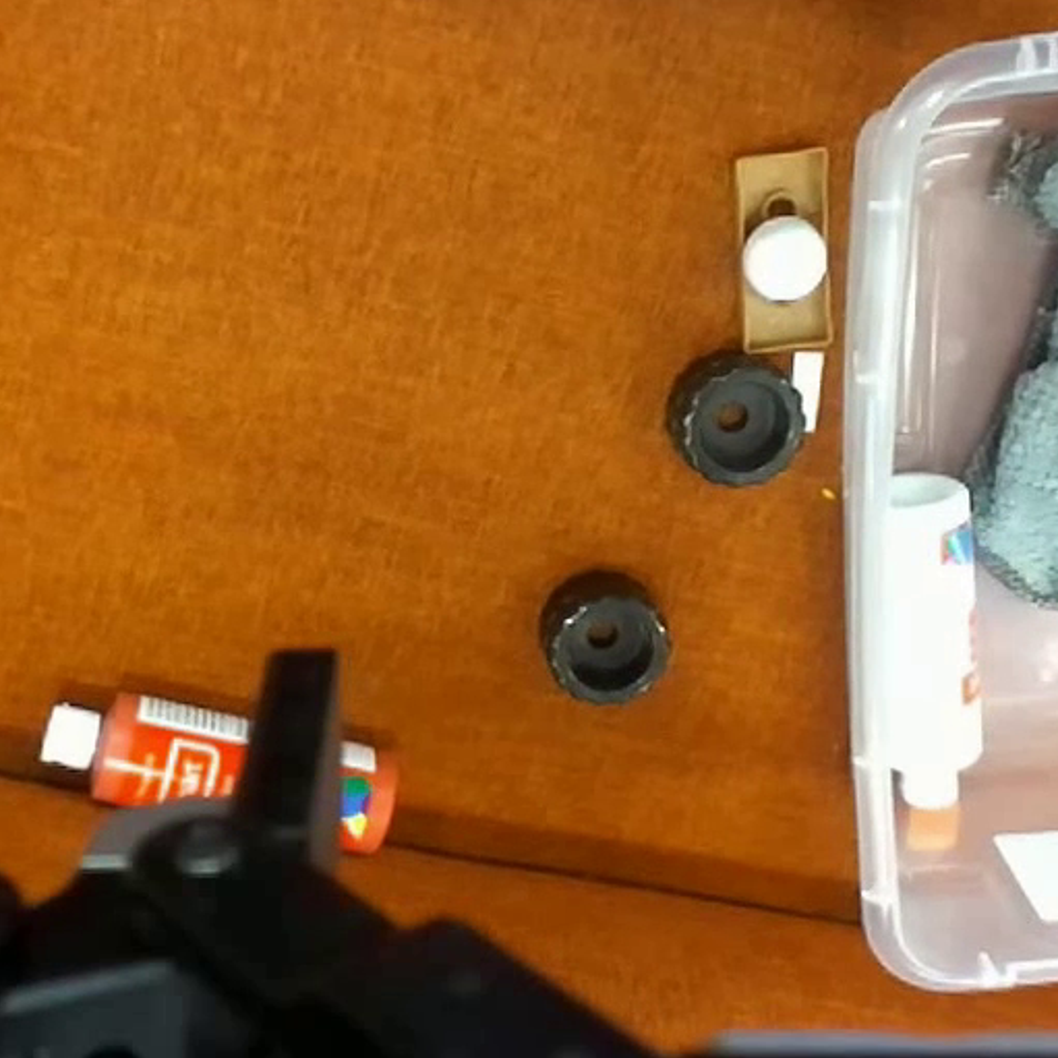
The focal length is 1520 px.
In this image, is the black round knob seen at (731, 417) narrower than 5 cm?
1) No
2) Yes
1) No
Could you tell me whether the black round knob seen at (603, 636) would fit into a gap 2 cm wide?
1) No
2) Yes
1) No
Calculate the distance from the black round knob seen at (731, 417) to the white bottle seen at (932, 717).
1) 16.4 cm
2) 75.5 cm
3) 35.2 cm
1) 16.4 cm
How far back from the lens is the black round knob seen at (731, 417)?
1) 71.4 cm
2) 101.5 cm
1) 71.4 cm
